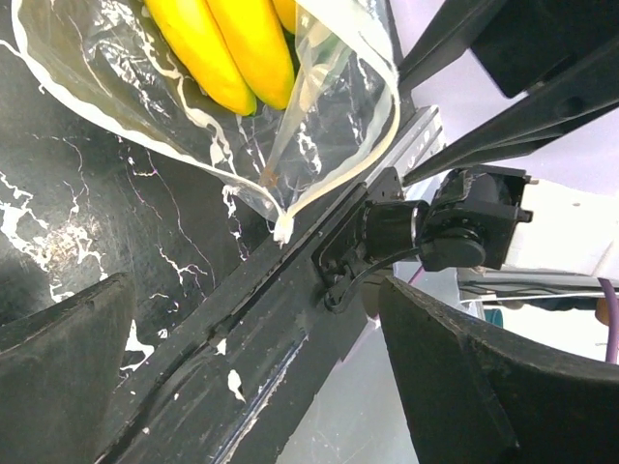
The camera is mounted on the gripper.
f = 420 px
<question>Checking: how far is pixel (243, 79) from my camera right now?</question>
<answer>The range from the camera to pixel (243, 79) is 10.4 in.</answer>
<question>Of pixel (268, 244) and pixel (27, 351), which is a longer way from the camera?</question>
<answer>Measured from the camera, the farther of pixel (268, 244) and pixel (27, 351) is pixel (268, 244).</answer>
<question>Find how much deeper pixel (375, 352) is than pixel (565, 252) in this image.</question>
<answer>The depth of pixel (375, 352) minus the depth of pixel (565, 252) comes out to 5.3 in.</answer>
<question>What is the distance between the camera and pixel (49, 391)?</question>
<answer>The scene depth at pixel (49, 391) is 3.3 in.</answer>
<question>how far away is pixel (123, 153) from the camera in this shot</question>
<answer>The camera sees pixel (123, 153) at a depth of 9.1 in.</answer>
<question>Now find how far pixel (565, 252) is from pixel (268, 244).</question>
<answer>As the crow flies, pixel (268, 244) to pixel (565, 252) is 9.1 in.</answer>
